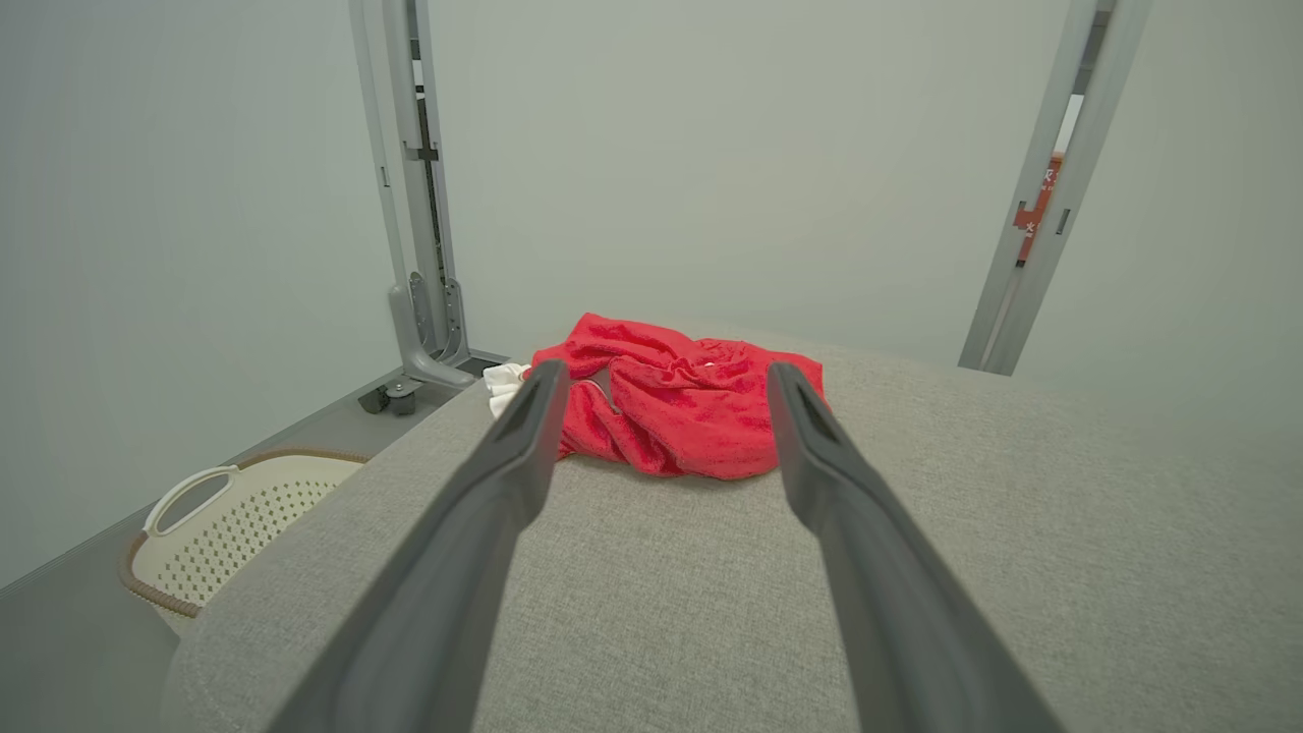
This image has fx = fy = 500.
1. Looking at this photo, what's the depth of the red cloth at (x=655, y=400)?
0.314 m from the camera.
